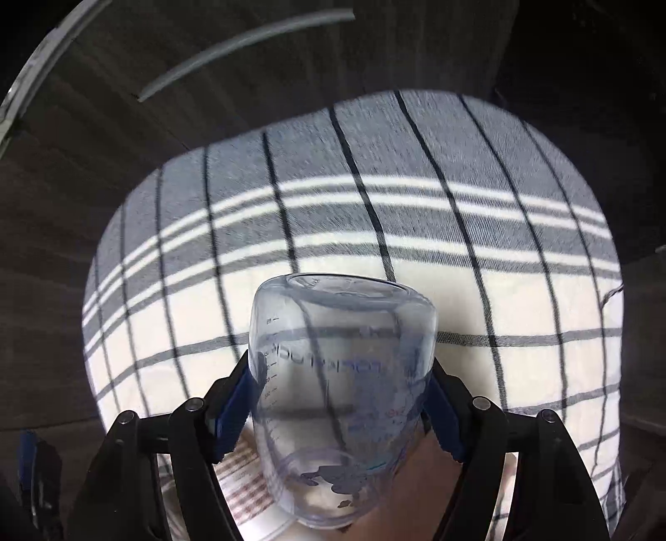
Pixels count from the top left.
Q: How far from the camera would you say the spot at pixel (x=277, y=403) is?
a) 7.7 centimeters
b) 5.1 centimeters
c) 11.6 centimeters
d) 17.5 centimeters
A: a)
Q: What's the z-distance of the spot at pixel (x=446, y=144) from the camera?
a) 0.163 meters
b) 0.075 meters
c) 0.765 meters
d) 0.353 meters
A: a)
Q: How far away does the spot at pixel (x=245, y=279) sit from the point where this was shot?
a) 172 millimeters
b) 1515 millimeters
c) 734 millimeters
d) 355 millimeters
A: a)
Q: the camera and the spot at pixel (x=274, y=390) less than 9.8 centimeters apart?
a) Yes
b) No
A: a)
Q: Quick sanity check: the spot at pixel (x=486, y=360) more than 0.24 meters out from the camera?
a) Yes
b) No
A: b)
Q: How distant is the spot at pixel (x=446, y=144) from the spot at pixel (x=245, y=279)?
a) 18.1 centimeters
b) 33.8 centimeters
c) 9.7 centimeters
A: a)
